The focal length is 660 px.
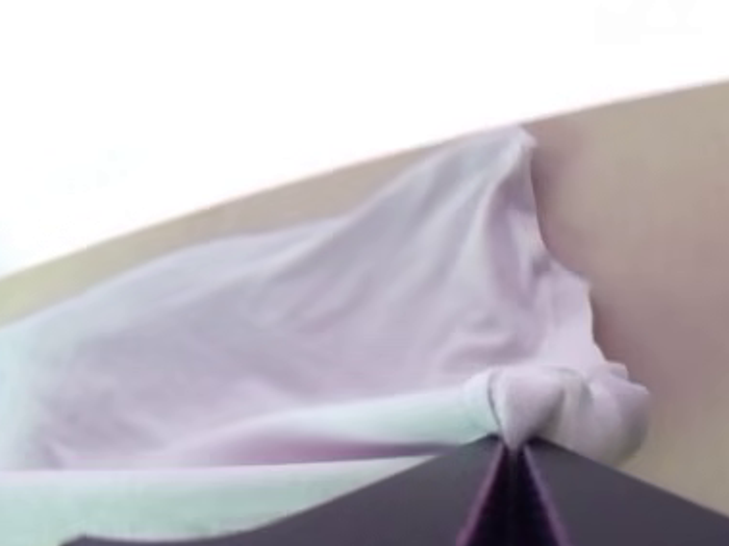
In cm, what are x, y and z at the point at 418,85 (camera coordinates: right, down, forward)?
(3.8, -14.6, 49.9)

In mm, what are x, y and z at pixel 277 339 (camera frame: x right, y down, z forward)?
(-60, 44, 447)

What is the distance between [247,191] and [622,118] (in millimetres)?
345

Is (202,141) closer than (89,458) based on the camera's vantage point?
No

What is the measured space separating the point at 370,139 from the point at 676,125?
252 mm

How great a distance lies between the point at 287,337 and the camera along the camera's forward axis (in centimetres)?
44.4

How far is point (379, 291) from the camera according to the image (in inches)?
16.76

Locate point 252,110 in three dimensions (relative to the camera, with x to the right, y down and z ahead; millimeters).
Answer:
(-97, -134, 537)

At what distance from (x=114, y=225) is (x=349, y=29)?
1.172 ft

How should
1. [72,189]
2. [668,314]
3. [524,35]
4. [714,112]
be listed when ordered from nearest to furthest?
[668,314] → [714,112] → [524,35] → [72,189]

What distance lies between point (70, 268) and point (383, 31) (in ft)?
1.412

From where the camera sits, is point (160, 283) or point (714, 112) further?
point (160, 283)

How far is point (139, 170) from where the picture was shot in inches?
23.96

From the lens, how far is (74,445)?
0.497m

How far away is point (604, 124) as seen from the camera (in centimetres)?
43.0

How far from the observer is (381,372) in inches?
15.35

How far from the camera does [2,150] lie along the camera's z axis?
23.73 inches

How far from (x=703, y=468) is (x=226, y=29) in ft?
1.436

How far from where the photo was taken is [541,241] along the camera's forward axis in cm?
39.4

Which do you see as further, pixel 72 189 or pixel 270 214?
pixel 72 189

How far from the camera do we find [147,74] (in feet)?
1.693

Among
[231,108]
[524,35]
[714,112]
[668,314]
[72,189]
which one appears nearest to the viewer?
[668,314]

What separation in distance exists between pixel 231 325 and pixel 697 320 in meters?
0.315
